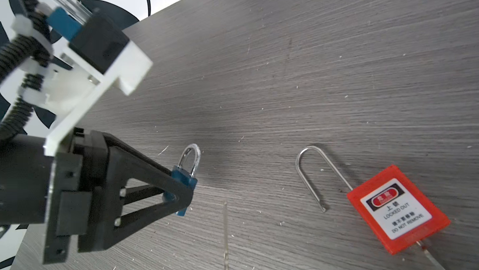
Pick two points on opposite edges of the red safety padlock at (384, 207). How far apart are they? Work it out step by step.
Real size ≈ 4.1 cm
Endpoints: (371, 229), (405, 175)
Size in pixels = √((405 − 371)² + (229 − 175)²) = 64 px
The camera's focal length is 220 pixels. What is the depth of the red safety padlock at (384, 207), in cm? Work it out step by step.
Depth = focal length × real size / size in pixels = 220 × 4.1 / 64 = 14.1 cm
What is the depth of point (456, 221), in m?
0.148
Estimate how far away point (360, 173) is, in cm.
18.9
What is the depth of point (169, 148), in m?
0.345
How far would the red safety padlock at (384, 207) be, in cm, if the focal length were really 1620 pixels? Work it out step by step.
Depth = focal length × real size / size in pixels = 1620 × 4.1 / 64 = 103.8 cm
